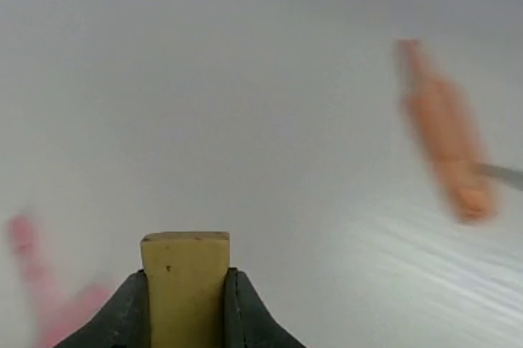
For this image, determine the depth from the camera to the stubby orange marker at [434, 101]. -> approximately 33 centimeters
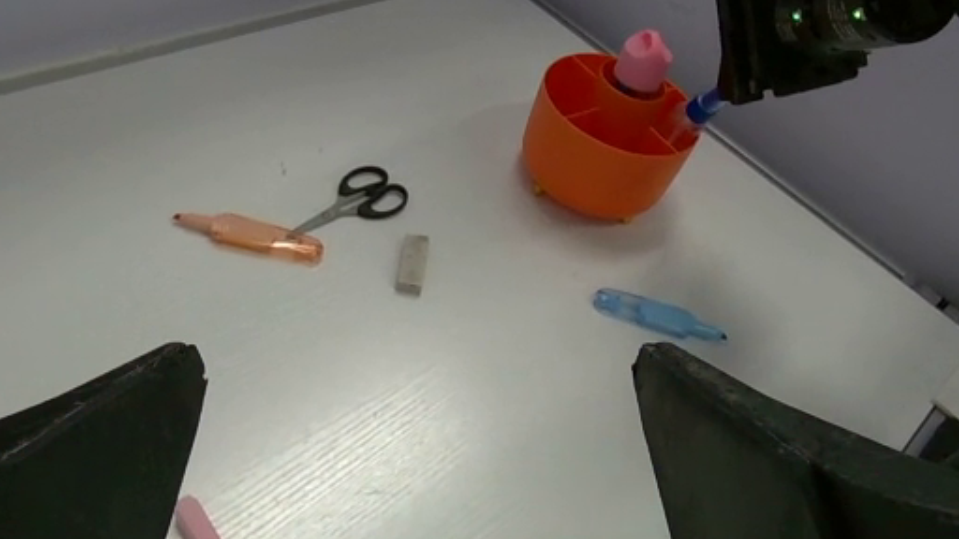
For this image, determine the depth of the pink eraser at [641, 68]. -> approximately 60 centimeters
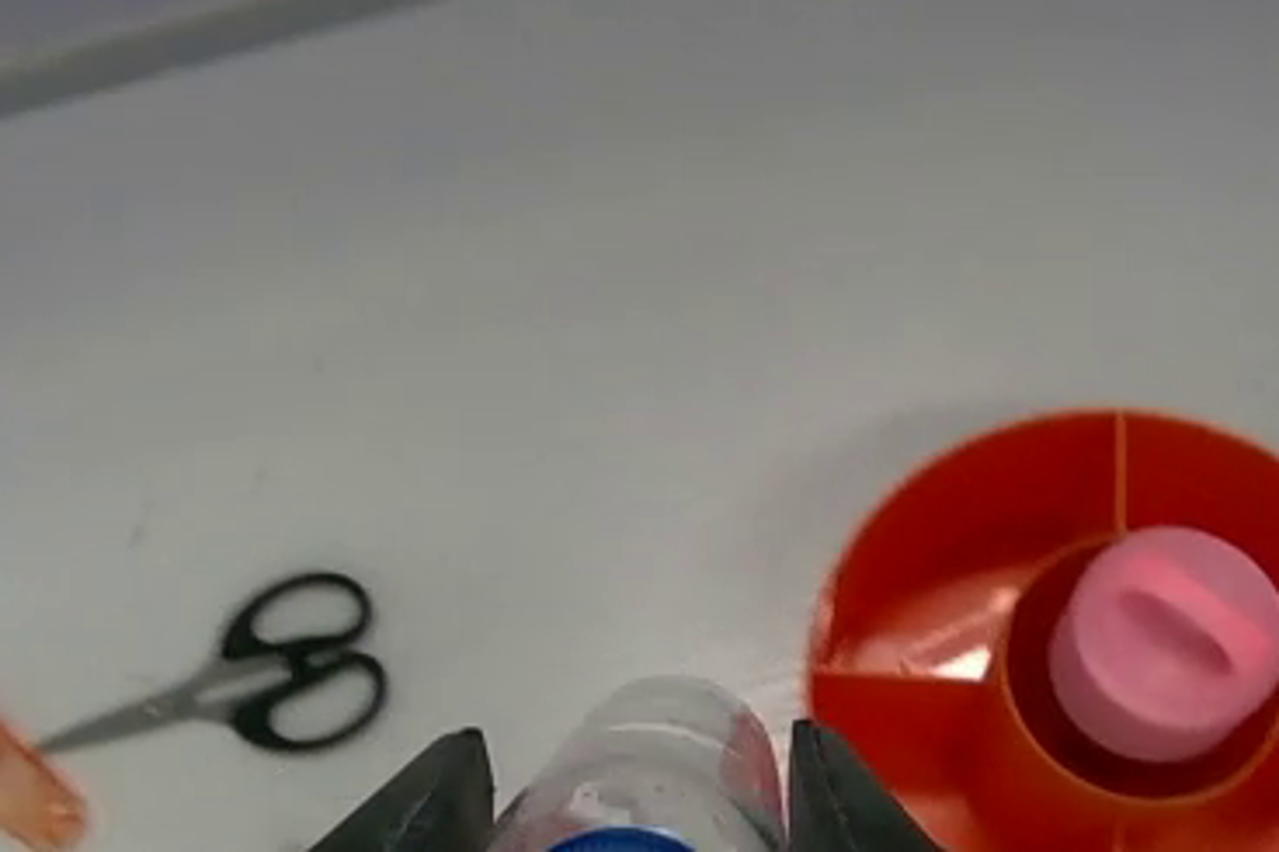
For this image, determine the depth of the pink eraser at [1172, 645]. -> approximately 26 centimeters
